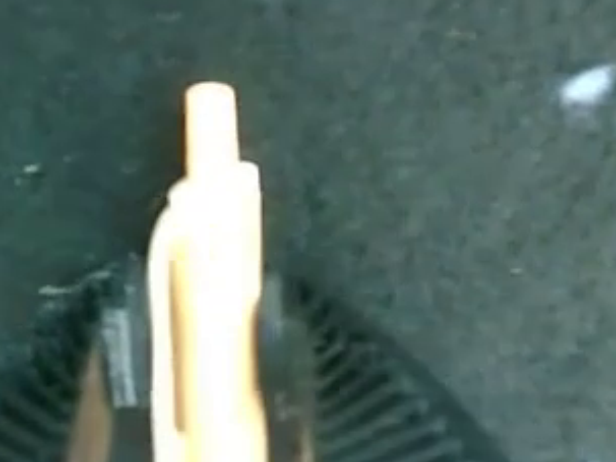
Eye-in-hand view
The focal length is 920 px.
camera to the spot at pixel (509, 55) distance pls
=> The depth is 0.127 m.
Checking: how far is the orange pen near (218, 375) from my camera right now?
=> 0.126 m or so.
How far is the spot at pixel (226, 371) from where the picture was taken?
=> It's 0.126 m away.
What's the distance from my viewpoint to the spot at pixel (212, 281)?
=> 0.122 m or so.
